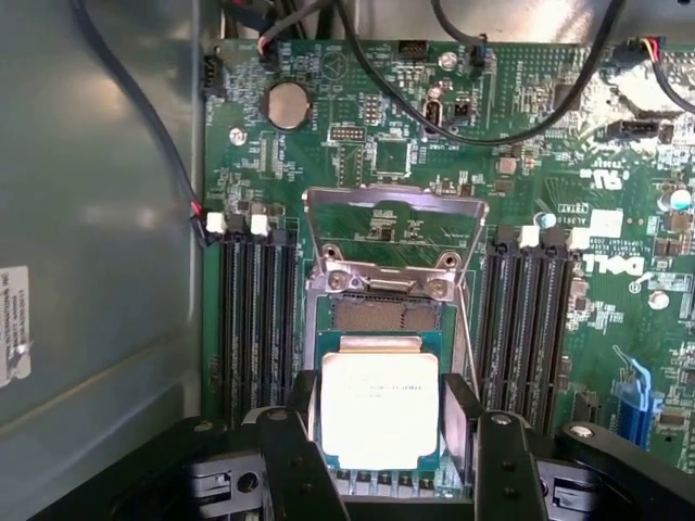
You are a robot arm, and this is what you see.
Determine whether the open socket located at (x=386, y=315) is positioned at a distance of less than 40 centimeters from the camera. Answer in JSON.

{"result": true}

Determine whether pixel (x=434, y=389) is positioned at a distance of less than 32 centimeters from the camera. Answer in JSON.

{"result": true}

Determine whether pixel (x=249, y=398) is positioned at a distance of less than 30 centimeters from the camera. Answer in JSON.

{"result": true}

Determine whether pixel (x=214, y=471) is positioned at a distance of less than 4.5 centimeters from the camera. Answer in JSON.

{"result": false}

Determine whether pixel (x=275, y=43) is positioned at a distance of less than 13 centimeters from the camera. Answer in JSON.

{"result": false}

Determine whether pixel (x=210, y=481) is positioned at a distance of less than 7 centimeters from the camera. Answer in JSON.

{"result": false}

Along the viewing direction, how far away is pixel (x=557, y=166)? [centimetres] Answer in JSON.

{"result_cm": 18.9}

